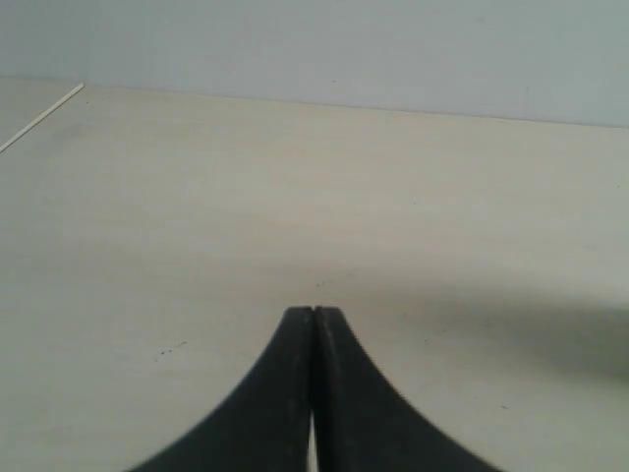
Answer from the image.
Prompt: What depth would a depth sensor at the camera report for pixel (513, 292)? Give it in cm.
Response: 38.4cm

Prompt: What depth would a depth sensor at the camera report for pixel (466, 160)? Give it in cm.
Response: 55.8cm

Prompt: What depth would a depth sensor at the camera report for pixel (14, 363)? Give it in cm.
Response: 31.1cm

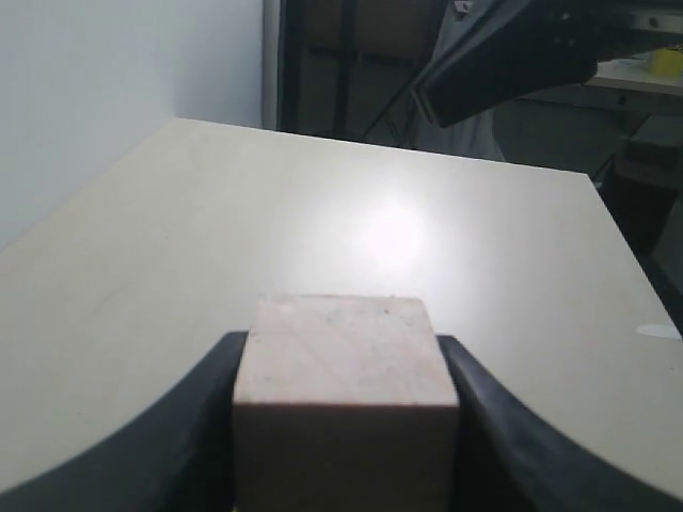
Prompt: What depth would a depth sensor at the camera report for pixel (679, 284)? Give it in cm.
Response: 182.2cm

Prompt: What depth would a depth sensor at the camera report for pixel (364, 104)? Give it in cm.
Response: 306.7cm

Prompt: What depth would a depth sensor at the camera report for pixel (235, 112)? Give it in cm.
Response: 120.0cm

